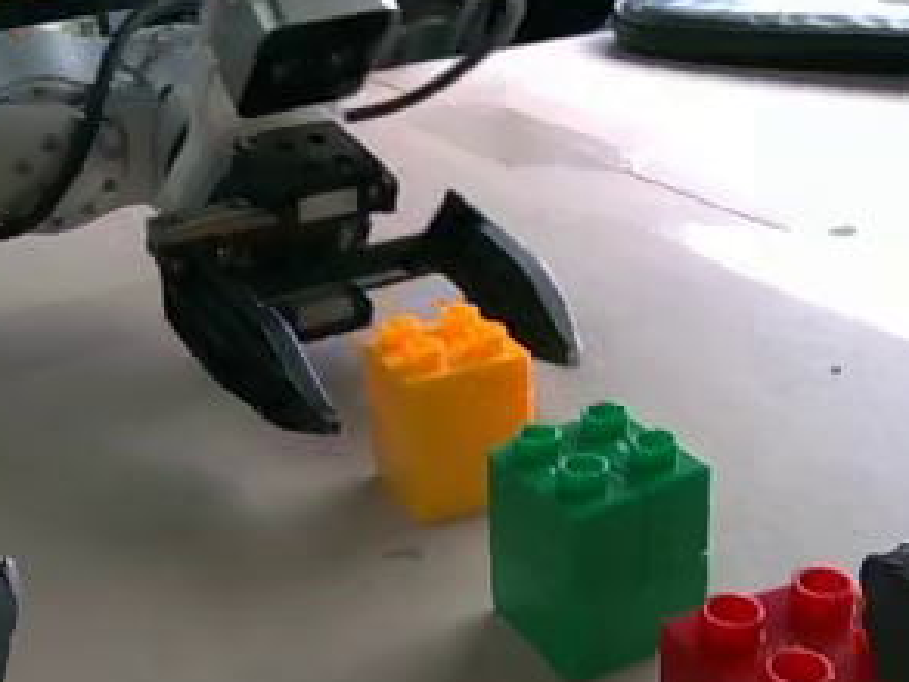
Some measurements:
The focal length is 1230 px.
* **the green cube span across:** 1.6 in.
